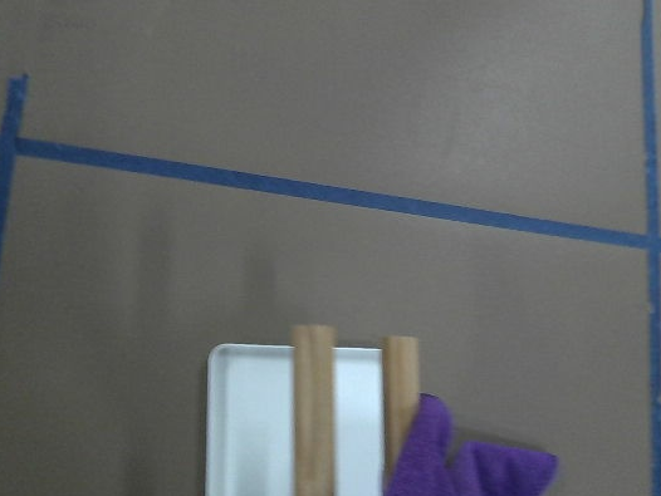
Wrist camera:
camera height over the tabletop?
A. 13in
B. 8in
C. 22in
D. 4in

A

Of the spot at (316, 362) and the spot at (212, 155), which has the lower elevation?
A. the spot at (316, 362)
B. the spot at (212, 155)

B

